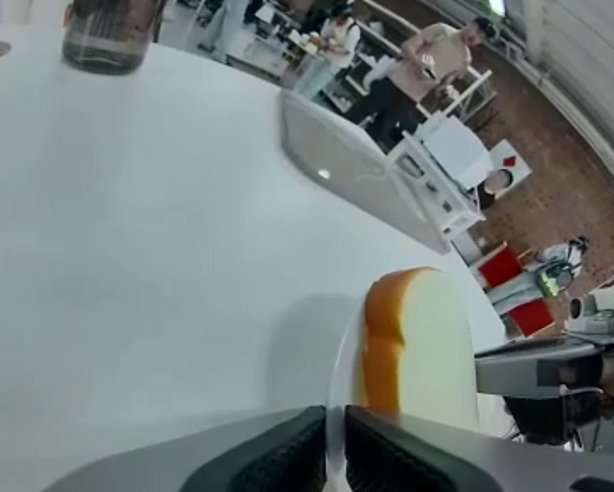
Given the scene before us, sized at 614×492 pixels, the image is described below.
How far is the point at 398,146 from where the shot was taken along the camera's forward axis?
1.449 m

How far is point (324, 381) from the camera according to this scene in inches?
5.55

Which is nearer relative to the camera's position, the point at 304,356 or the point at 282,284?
the point at 304,356

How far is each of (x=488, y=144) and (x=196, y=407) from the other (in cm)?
443.2

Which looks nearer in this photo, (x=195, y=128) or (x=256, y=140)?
(x=195, y=128)

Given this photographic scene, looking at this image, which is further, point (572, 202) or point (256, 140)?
point (572, 202)

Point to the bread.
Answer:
(415, 349)

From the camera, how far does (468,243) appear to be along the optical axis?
347.3cm

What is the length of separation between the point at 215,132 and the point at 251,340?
196mm

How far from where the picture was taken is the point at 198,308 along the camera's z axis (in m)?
0.127

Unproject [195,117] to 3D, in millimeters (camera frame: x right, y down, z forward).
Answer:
(-107, -123, 231)

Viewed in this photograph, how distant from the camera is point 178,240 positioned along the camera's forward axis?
14.4 cm

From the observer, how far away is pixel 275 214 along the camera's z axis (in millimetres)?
211

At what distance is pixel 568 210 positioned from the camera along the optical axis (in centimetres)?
253.8

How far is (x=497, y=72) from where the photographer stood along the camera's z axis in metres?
2.971

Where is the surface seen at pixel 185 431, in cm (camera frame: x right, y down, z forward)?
(-5.3, 7.4, 8.7)

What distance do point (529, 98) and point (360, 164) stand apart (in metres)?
4.358

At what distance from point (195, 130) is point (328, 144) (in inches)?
8.59
